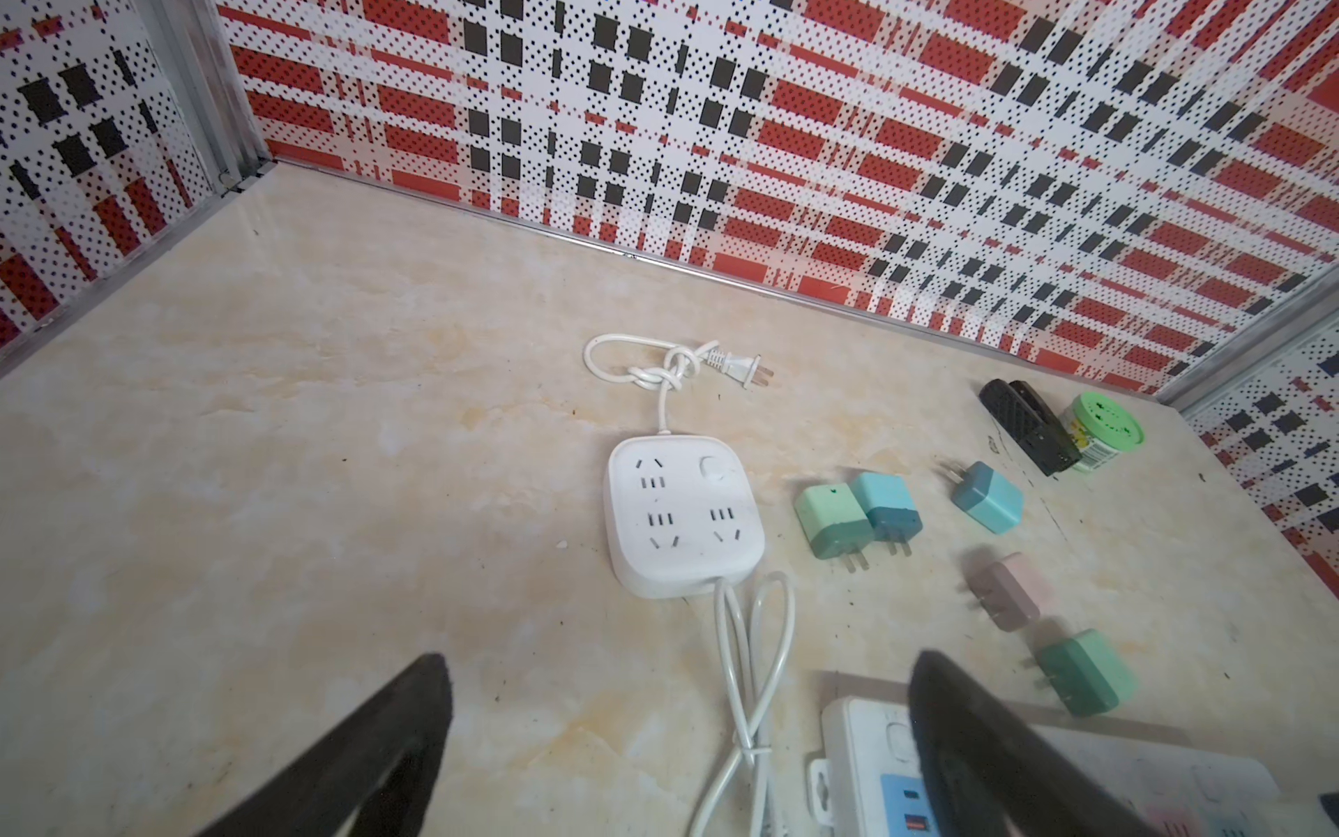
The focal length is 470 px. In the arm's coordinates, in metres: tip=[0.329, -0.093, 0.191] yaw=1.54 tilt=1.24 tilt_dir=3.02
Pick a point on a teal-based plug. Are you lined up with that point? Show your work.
Teal-based plug: pixel (881, 492)
Going straight down, the gripper lands at: (573, 808)
Gap right in the picture ≈ 0.205 m
Gap up in the picture ≈ 0.182 m
Picture right, in the arm's axes = (cos(yaw), sin(yaw)) = (cos(1.54), sin(1.54)) = (0.031, 1.000)
Picture up, in the arm's axes = (-sin(yaw), cos(yaw)) = (-1.000, 0.031)
Move = gap right · picture right + gap up · picture up = 0.205 · (0.031, 1.000) + 0.182 · (-1.000, 0.031) = (-0.176, 0.211) m
New position = tip + move = (0.329, -0.093) + (-0.176, 0.211) = (0.153, 0.118) m
Distance to move = √((-0.176)² + 0.211²) = 0.275 m
Lined up (within 0.02 m)? 0.275 ≥ 0.02, so no
